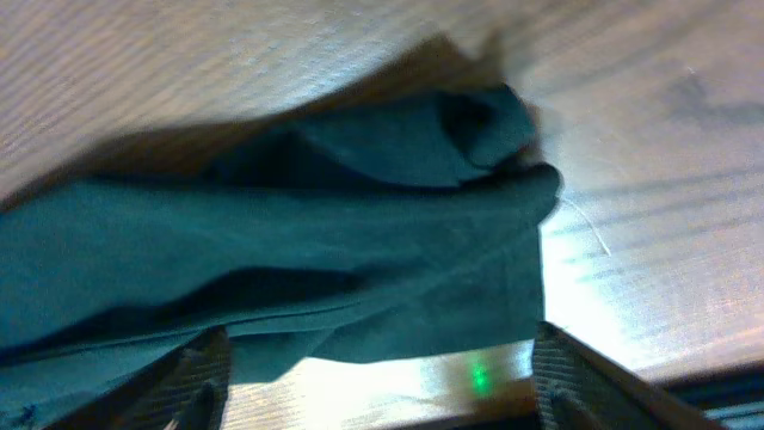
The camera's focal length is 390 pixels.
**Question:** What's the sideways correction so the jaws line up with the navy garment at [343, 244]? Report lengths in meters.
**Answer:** Left 0.017 meters

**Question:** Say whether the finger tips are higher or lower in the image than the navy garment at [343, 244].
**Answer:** Lower

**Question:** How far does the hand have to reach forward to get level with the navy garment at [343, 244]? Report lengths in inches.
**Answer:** Approximately 3.5 inches

